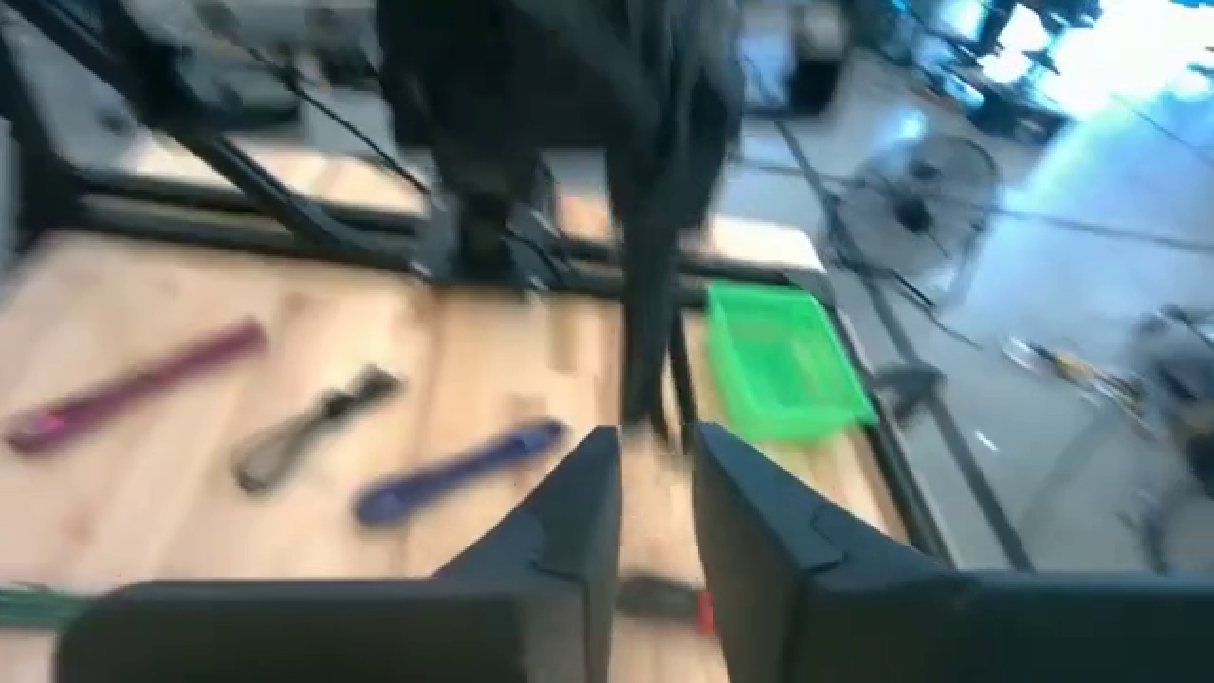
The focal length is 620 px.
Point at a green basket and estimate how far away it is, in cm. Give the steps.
Position in the image: (790, 387)
Edges: (760, 287), (809, 441)
Apparent span = √((809 - 760)² + (441 - 287)²) = 162 px
True span ≈ 15.3 cm
Depth = focal length · true span / apparent span = 620 · 15.3 / 162 = 58.6 cm
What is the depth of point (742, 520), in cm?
8.2
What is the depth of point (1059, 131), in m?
3.965
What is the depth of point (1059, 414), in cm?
200.8
